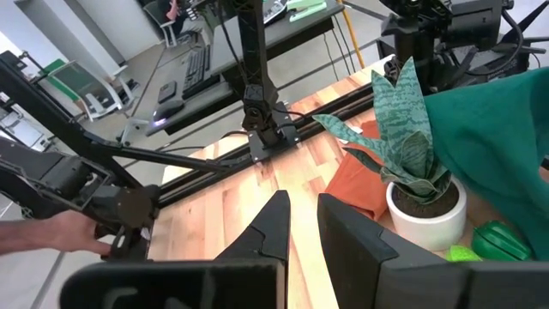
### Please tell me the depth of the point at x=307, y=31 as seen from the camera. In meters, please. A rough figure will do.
0.88 m.

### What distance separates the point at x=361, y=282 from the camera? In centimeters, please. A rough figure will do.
7 cm.

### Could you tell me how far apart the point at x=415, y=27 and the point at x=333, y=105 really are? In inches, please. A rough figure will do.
13 in.

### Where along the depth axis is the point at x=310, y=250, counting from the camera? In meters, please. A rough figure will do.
0.47 m.

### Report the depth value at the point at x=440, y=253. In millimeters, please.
385 mm.

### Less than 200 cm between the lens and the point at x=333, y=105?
Yes.

